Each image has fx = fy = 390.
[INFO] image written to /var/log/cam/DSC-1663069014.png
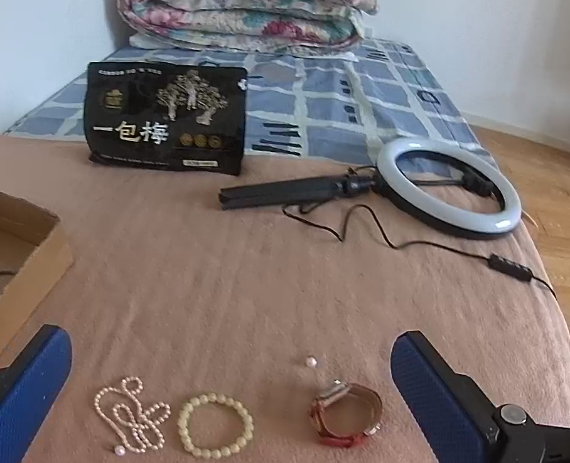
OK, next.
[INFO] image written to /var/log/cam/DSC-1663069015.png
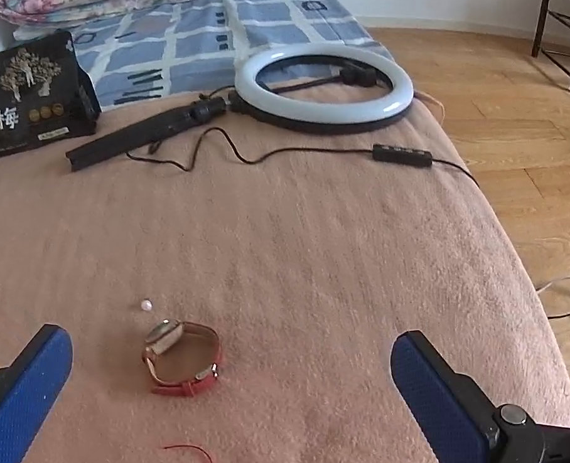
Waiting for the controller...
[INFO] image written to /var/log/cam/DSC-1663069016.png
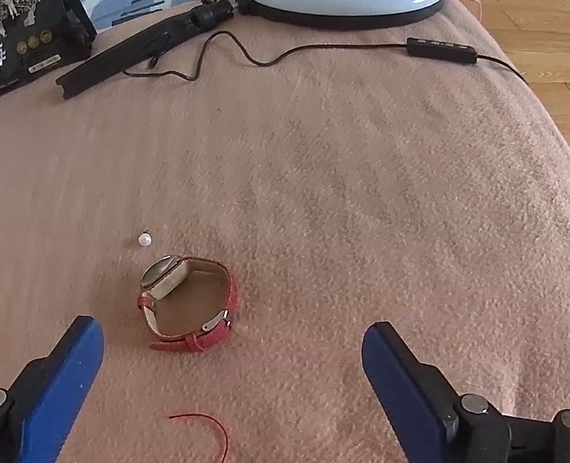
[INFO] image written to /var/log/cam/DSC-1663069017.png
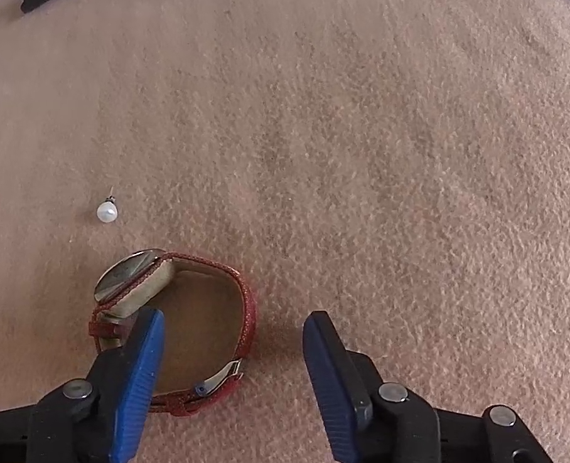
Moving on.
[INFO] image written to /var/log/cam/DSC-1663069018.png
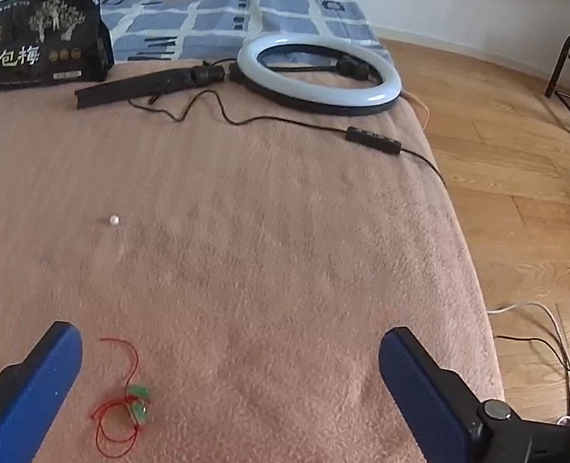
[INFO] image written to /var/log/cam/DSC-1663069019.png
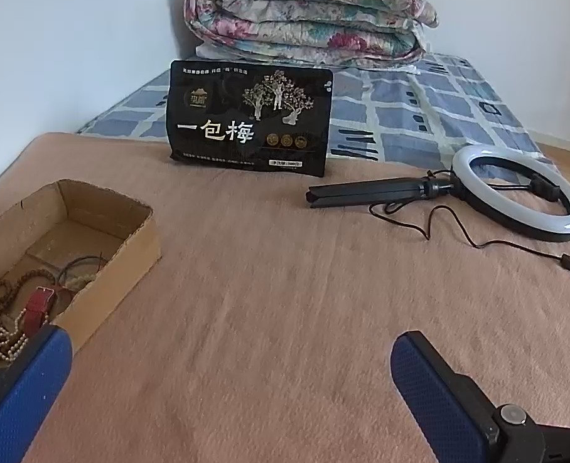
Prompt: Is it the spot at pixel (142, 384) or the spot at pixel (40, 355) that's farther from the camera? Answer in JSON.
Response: {"value": "spot at pixel (142, 384)"}

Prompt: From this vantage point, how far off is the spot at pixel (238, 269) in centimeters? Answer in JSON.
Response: {"value_cm": 40.9}

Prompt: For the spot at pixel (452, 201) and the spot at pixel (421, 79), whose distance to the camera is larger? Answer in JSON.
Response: {"value": "spot at pixel (421, 79)"}

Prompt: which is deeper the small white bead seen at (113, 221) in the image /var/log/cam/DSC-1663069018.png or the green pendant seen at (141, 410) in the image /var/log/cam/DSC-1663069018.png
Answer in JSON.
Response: {"value": "small white bead"}

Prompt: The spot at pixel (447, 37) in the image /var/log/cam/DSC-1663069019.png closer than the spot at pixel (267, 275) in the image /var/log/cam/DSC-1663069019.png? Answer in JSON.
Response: {"value": false}

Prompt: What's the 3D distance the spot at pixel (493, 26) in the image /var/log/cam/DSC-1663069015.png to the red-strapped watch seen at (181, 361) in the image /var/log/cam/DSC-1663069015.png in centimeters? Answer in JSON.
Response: {"value_cm": 201.2}

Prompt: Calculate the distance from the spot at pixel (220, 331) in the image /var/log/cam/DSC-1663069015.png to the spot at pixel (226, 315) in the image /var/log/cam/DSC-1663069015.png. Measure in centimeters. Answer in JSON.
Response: {"value_cm": 1.5}

